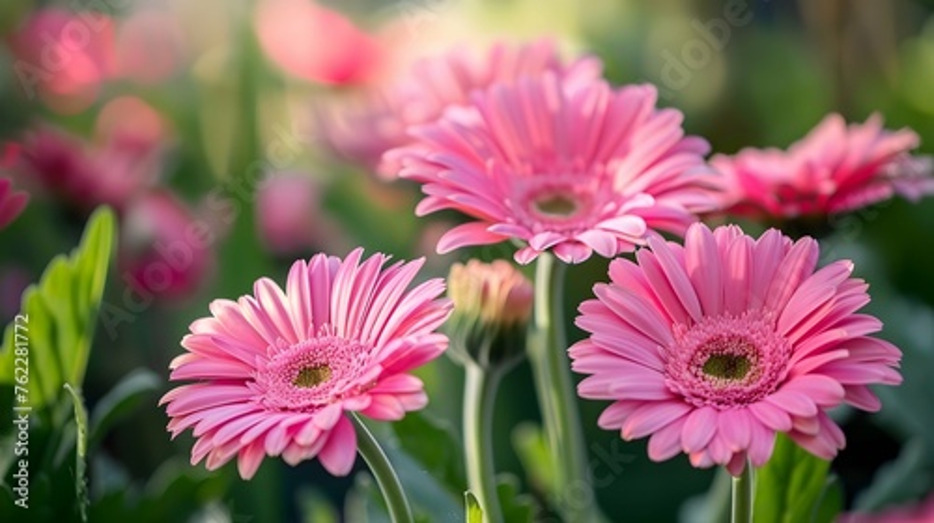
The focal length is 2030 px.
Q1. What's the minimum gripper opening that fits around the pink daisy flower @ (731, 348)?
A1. 9.2 cm

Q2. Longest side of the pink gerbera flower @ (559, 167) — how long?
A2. 10.3 cm

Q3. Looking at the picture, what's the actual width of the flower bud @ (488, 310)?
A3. 2.6 cm

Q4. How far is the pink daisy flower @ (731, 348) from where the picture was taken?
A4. 57.6 cm

